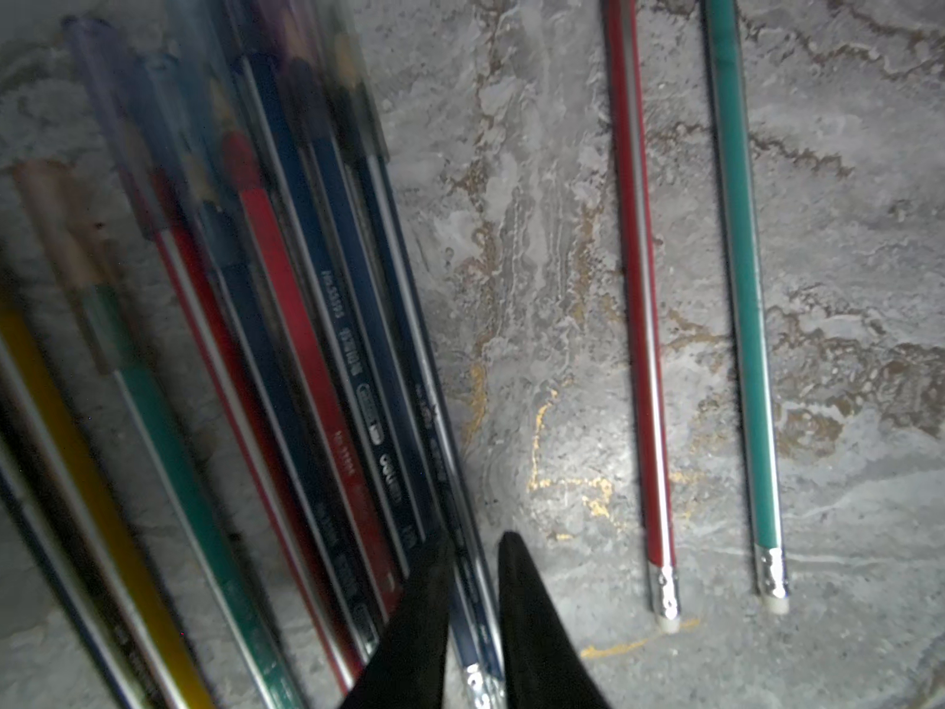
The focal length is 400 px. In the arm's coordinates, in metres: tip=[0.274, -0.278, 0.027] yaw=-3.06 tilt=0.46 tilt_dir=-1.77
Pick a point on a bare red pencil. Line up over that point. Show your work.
Bare red pencil: at (622, 23)
Going straight down, the gripper lands at: (471, 530)
Offset right in the picture ≈ 0.042 m
Offset up in the picture ≈ 0.130 m
Picture right, in the arm's axes = (cos(yaw), sin(yaw)) = (cos(-3.06), sin(-3.06)) = (-0.997, -0.082)
Picture up, in the arm's axes = (-sin(yaw), cos(yaw)) = (0.082, -0.997)
Move = offset right * picture right + offset up * picture up = 0.042 * (-0.997, -0.082) + 0.130 * (0.082, -0.997) = (-0.031, -0.133) m
Target = tip + move = (0.274, -0.278) + (-0.031, -0.133) = (0.243, -0.411) m
Length of the move = sqrt((-0.031)^2 + (-0.133)^2) = 0.137 m
Lined up before moving (within 0.02 m)? 0.137 >= 0.02, so no
